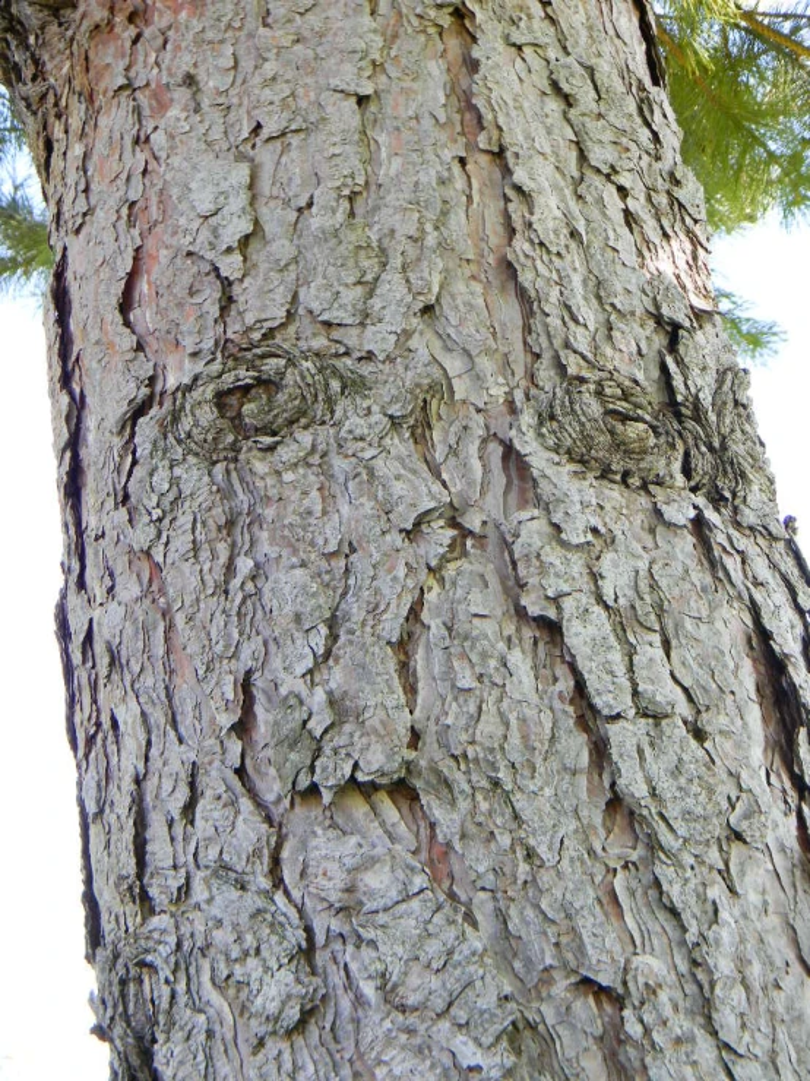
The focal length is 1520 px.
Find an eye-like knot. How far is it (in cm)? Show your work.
Pixel: (259, 400)
Edges: (174, 426), (356, 375)
Apparent size = sqrt((356 - 174)**2 + (426 - 375)**2) = 189 px
True size ~ 13.5 cm
Depth = focal length * true size / apparent size = 1520 * 13.5 / 189 = 108.6 cm
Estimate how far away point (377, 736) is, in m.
1.017
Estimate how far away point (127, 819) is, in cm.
106.7
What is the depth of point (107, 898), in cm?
108.0
